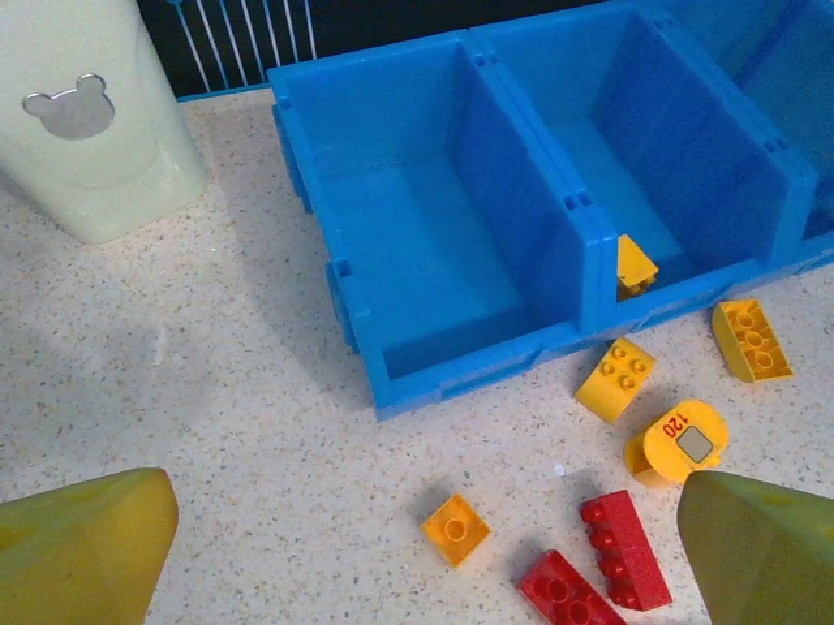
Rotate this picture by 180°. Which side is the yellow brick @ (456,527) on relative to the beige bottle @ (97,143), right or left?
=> left
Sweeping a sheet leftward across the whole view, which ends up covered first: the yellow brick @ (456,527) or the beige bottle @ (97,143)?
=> the yellow brick
